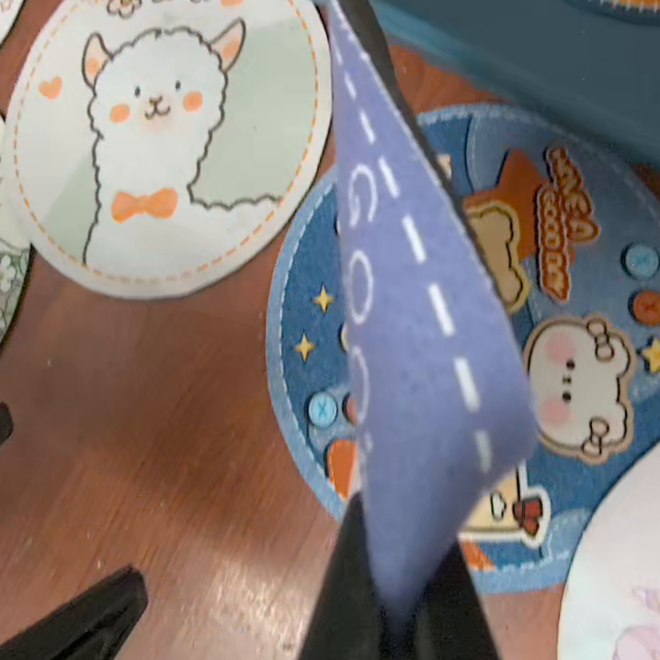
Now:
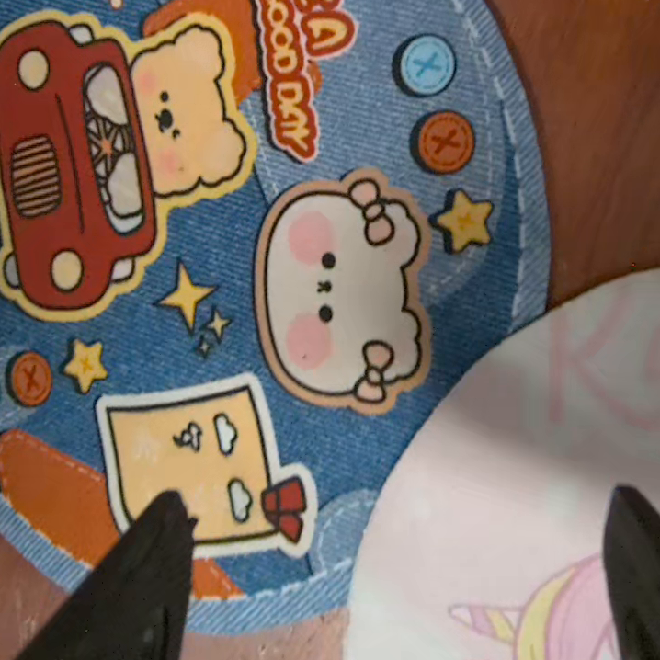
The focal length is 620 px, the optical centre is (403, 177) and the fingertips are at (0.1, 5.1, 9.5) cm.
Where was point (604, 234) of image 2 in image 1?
out of view
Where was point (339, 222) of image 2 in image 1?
[579, 342]
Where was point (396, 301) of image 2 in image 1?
[612, 396]
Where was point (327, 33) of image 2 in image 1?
[581, 230]
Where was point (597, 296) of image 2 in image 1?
out of view
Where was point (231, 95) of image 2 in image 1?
[515, 254]
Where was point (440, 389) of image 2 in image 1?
[637, 453]
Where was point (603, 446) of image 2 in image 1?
out of view
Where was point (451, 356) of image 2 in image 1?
[645, 434]
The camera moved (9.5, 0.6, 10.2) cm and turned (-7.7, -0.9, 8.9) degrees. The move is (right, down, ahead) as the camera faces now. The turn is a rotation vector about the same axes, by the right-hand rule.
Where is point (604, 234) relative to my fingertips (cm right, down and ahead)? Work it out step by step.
Same point in image 1: out of view, so can't triangulate
Depth: about 13.2 cm
Right of the camera = (x - centre x) * depth / focal length = (604 - 403) * 13.2 / 620 = 4.3 cm
Down from the camera = (y - centre y) * depth / focal length = (234 - 177) * 13.2 / 620 = 1.2 cm
Offset = (right, down, depth) - fingertips = (4.3, 1.2, 13.2) - (0.1, 5.1, 9.5) = (4.2, -3.9, 3.7) cm
Between the fingers? no
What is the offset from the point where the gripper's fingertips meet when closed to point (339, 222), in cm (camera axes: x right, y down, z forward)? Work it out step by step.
Same point in image 1: (579, 342)
Lens distortion: small
With the camera's turn undone = (579, 342) rotated by (7.7, 0.9, -8.9) degrees = (602, 227)
Parallax in x = 602 - 339 = 263 px
Pixels from centre = 602 - 403 = 199 px
Depth = (focal length * move right - pixels from centre * move ahead) / parallax = (620 * 9.5 - 199 * 10.2) / 263 = (5890 - 2029.8) / 263 = 3860.2 / 263 = 14.7 cm
Right of the camera = (x - centre x) * depth / focal length = (339 - 403) * 14.7 / 620 = -1.5 cm
Down from the camera = (y - centre y) * depth / focal length = (222 - 177) * 14.7 / 620 = 1.1 cm
Offset = (right, down, depth) - fingertips = (-1.5, 1.1, 14.7) - (0.1, 5.1, 9.5) = (-1.6, -4.0, 5.2) cm
Between the fingers? no
